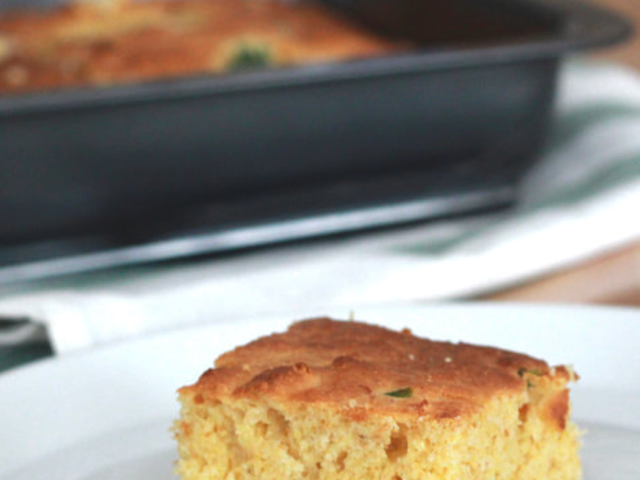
estimated depth of the slice of cornbread at (368,454) (centimeters): 44.3
